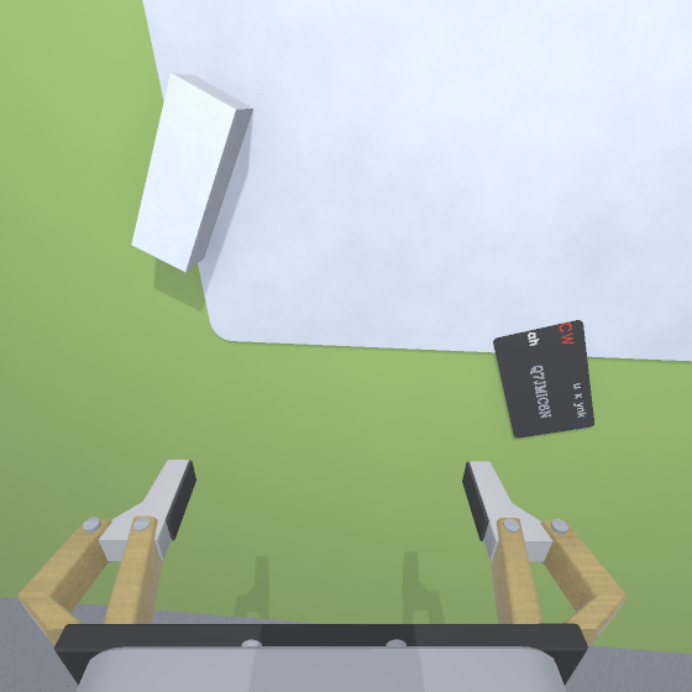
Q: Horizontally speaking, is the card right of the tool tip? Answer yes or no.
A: yes
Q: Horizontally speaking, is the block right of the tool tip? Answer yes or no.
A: no
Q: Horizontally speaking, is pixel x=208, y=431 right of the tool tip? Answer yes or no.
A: no
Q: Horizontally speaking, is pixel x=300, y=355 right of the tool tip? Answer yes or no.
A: no
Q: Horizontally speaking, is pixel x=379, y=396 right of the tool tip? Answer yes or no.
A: yes
